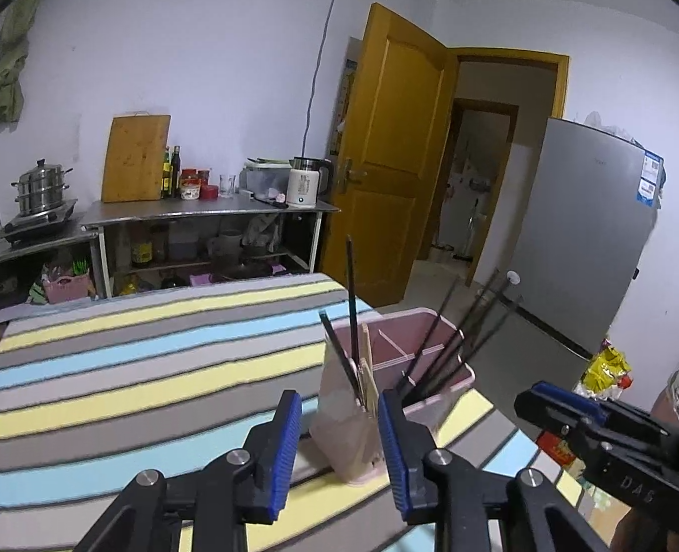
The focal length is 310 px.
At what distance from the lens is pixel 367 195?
5.639 feet

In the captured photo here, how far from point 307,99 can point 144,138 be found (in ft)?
3.109

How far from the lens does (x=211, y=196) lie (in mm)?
1428

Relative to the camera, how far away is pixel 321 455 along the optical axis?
29.4cm

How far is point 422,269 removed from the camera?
3.226 meters

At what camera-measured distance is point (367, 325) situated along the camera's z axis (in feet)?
1.019

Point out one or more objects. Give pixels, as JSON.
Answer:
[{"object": "pink holder", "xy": [426, 370]}]

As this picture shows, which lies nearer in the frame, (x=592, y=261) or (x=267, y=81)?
(x=592, y=261)

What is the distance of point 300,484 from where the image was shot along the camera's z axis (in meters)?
0.254

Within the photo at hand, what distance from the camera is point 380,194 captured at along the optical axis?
5.819ft

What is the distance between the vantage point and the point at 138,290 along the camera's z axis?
135.6 centimetres

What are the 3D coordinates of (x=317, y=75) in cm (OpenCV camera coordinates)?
(-13.4, -123.2, 157.8)

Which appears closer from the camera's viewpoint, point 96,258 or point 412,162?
point 96,258

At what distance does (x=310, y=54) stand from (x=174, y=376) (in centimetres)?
185.5

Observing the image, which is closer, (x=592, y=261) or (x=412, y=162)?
(x=592, y=261)

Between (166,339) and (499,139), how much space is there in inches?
140.63

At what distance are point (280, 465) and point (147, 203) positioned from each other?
150.3 cm

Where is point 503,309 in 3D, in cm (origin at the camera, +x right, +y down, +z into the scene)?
(66.9, 12.0, 112.2)
